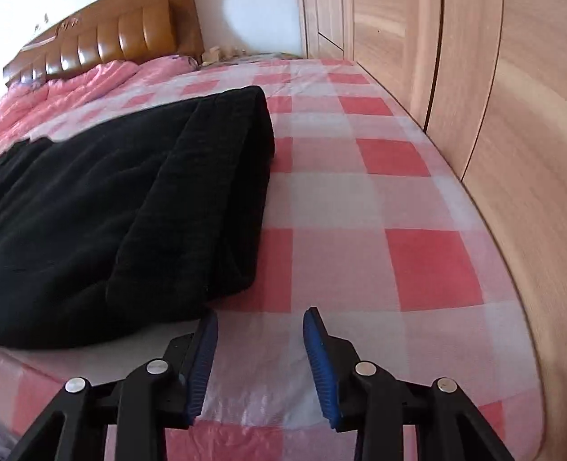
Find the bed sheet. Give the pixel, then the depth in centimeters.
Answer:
(345, 219), 17.6 centimeters

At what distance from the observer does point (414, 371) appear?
10.8 centimetres

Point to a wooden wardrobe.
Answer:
[502, 129]

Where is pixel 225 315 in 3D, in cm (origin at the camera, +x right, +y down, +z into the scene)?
(-2.9, 4.3, 13.4)

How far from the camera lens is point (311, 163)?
0.22 metres

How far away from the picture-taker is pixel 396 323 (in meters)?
0.13

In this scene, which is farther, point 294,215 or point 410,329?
point 294,215

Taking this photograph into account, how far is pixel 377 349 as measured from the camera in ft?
0.39

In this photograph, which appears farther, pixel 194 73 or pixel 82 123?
pixel 194 73

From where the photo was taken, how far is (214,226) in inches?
5.08

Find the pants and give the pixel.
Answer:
(98, 219)

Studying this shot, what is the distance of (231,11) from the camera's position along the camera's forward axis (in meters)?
1.30

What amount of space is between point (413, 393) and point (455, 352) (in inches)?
2.49

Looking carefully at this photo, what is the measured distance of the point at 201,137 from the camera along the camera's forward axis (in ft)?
0.56

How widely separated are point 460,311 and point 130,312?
0.17 meters

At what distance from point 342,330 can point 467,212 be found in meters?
0.14

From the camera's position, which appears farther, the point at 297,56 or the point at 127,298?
the point at 297,56

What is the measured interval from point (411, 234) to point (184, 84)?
444mm

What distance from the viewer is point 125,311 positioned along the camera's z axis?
0.341 ft

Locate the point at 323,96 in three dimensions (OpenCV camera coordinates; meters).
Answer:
(0.053, -0.171, 0.323)
